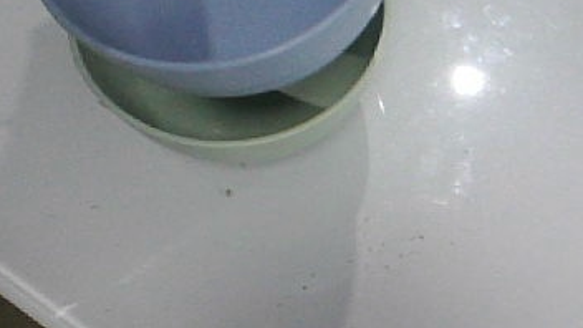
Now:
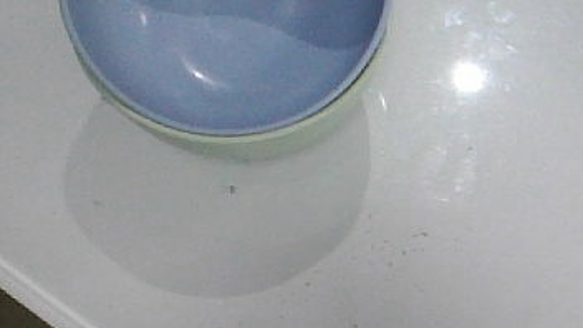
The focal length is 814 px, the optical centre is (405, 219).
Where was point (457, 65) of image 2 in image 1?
[454, 68]
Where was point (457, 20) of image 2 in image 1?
[455, 24]
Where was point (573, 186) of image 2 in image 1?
[570, 188]
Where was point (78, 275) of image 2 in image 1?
[75, 279]
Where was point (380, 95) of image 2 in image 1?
[378, 98]
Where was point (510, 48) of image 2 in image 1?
[507, 51]
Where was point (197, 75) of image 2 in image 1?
hidden
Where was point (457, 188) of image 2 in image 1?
[454, 190]
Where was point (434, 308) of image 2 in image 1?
[431, 311]
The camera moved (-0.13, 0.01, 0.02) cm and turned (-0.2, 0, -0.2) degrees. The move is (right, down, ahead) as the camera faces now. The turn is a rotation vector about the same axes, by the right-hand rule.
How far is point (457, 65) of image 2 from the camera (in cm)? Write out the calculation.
In image 1: (454, 68)
Lens distortion: small
Without the rotation = (454, 68) rotated by (0.2, 0, 0.2) degrees = (455, 65)
Parallax in x = 455 − 457 = -2 px, too small to triangulate
Depth by eye ≈ 41.1 cm
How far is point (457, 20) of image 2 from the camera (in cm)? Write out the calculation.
In image 1: (455, 24)
Lens distortion: small
Without the rotation = (455, 24) rotated by (0.2, 0, 0.2) degrees = (456, 21)
Parallax in x = 456 − 457 = -1 px, too small to triangulate
Depth by eye ≈ 42.2 cm
